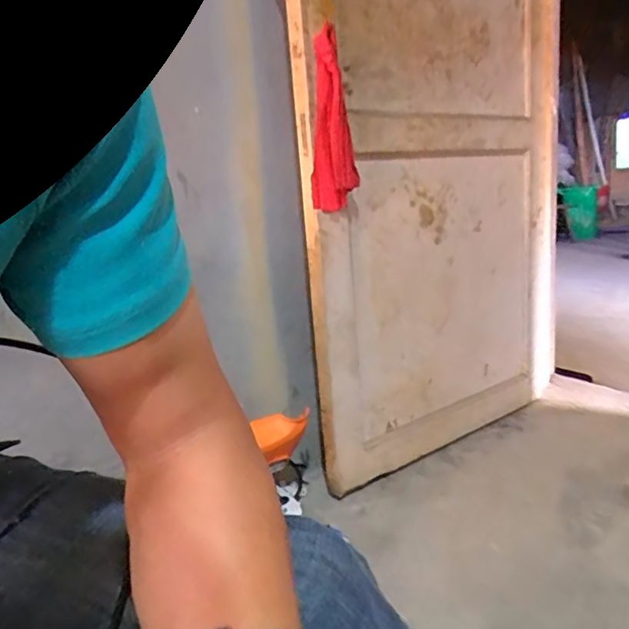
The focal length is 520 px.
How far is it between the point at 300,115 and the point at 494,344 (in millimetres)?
870

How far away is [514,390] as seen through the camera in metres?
1.537

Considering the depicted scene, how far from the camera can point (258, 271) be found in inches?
48.90

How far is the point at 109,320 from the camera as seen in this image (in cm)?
24.6

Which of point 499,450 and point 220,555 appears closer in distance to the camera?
point 220,555

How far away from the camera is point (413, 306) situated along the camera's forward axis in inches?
50.72

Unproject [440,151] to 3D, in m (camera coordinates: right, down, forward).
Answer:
(0.304, -0.390, 1.244)

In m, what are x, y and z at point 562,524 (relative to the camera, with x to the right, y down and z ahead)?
(0.483, 0.408, 1.010)

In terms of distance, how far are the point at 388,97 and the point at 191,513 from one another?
1159 mm

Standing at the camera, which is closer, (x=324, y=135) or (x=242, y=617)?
(x=242, y=617)

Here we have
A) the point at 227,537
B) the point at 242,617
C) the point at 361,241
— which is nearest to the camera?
the point at 242,617

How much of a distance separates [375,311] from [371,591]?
0.925 metres

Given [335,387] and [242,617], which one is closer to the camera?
[242,617]

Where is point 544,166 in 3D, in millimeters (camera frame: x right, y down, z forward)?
(790, -508, 1777)

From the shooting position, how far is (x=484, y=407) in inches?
58.20

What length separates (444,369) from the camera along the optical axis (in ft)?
4.767

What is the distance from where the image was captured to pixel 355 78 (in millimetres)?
1134

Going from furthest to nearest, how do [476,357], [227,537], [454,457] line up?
[476,357] > [454,457] > [227,537]

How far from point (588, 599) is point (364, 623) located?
29.13 inches

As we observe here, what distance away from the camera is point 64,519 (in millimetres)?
334

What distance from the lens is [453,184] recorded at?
1.347 meters

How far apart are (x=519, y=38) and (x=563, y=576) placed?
154.6 centimetres

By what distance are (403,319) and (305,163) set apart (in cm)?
44.1
